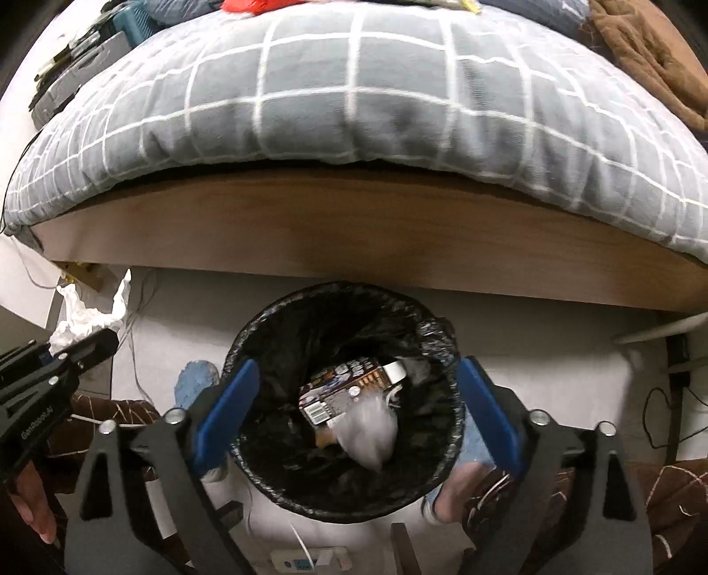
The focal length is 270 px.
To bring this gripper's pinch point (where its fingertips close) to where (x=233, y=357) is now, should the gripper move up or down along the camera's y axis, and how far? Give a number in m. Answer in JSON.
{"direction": "down", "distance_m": 0.044}

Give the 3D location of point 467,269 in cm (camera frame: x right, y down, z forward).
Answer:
(11.0, -2.0, 26.6)

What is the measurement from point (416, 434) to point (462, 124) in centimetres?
36.0

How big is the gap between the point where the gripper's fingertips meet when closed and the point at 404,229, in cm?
12.8

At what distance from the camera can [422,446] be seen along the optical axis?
296mm

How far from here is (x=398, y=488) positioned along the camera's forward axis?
9.57 inches

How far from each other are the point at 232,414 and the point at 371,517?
0.252m

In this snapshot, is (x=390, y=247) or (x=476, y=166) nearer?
(x=476, y=166)

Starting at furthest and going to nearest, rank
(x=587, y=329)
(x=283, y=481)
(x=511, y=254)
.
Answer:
(x=587, y=329) > (x=283, y=481) > (x=511, y=254)

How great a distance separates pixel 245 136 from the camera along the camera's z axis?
12.2cm

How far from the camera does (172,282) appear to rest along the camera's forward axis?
620 mm

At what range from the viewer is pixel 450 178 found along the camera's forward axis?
16.5 centimetres

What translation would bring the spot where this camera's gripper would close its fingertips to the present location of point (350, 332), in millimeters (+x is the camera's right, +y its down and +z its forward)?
(-16, 26, 259)

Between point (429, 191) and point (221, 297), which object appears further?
point (221, 297)

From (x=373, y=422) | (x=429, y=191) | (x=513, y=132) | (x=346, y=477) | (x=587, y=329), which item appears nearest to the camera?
(x=513, y=132)

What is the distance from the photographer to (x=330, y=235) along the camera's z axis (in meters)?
0.237

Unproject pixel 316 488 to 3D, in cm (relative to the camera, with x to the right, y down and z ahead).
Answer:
(-5.3, 24.0, 26.2)

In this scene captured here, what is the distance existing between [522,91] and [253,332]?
0.337 meters

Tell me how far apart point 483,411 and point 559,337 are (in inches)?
24.60

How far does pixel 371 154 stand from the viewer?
0.130m

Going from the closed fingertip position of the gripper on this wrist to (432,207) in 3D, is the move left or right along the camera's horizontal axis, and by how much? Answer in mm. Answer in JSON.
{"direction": "right", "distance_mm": 51}

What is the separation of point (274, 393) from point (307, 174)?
316 mm

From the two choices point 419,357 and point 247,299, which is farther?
point 247,299

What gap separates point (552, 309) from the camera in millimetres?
553

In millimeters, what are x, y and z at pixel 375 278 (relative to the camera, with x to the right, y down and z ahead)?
(17, -12, 311)

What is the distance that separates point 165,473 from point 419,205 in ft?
0.659

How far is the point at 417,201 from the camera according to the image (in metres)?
0.183
